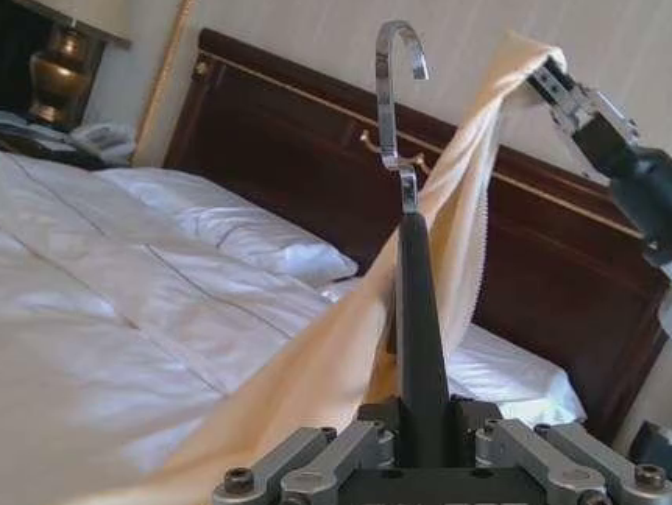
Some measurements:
- Say which is more distant from the camera: point (264, 109) or point (633, 320).
- Point (264, 109)
- I want to know how far point (139, 301) is from the camera. Answer in cm.
- 115 cm
- which of point (156, 413) and point (276, 133) does the camera see from farther away
- Point (276, 133)
- Please tell me the depth of point (621, 328) as seen from the camera. Answer in cm.
- 168 cm
- What is the depth value of point (289, 97)? Answer in cm.
- 223 cm
